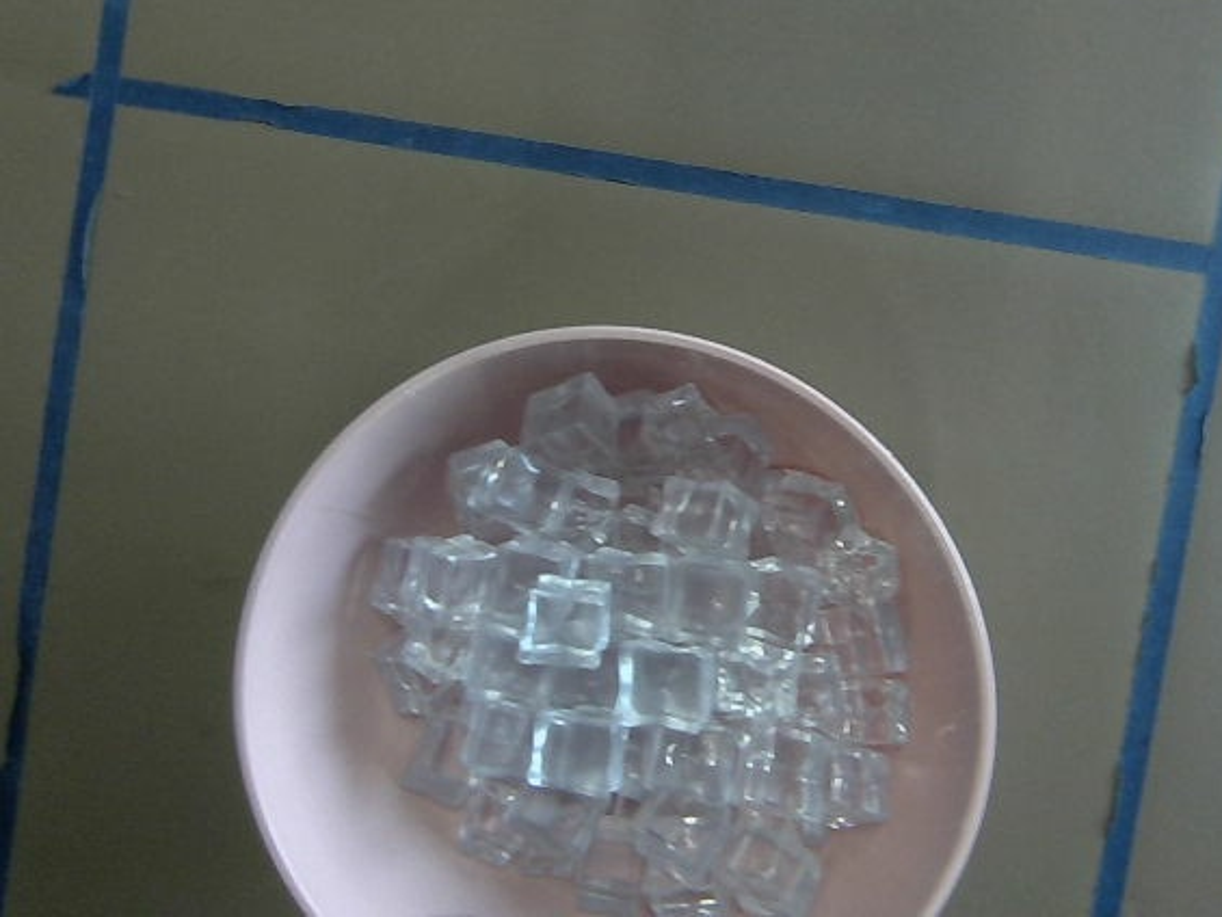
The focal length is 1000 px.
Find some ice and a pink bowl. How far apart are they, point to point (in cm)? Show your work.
Ice: at (578, 745), depth ≈ 29.4 cm
Pink bowl: at (357, 846), depth ≈ 29.5 cm
Difference across the image ≈ 7.2 cm
Depth difference = 29.5 - 29.4 = 0.1 cm
Straight-line distance = √(difference across the image² + depth difference²) = √(7.2² + 0.1²) = 7.2 cm
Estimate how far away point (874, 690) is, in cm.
30.6
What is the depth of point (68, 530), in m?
0.370
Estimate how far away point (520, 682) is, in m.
0.299
